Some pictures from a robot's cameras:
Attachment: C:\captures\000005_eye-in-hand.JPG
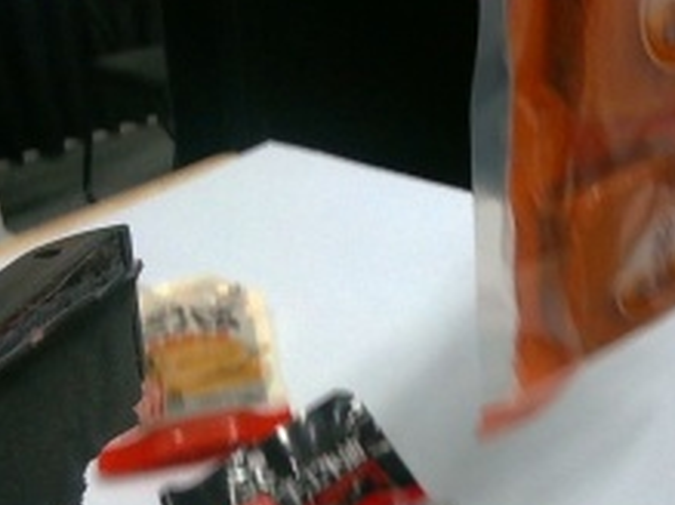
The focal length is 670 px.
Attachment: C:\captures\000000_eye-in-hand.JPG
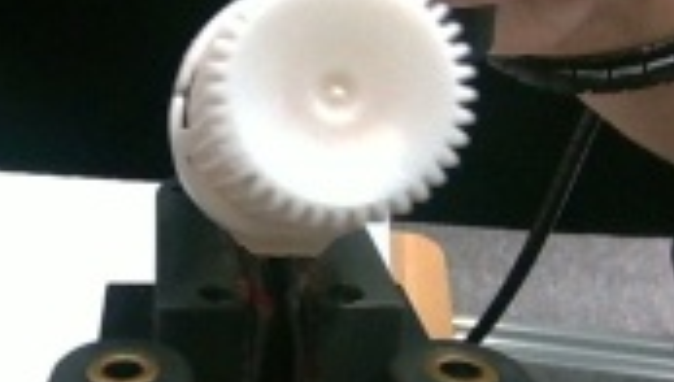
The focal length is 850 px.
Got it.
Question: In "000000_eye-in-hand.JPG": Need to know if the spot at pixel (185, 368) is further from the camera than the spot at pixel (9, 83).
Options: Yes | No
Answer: No

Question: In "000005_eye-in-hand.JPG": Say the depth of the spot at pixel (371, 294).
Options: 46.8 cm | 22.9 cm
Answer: 46.8 cm

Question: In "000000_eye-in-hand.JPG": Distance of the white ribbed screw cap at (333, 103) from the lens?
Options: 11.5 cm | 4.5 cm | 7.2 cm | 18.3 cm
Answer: 7.2 cm

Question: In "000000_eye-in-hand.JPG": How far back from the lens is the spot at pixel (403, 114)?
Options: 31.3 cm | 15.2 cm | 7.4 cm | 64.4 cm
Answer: 7.4 cm

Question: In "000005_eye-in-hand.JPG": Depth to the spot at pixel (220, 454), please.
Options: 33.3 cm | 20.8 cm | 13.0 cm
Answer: 33.3 cm

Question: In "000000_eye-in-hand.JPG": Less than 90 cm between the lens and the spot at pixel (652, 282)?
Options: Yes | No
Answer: No

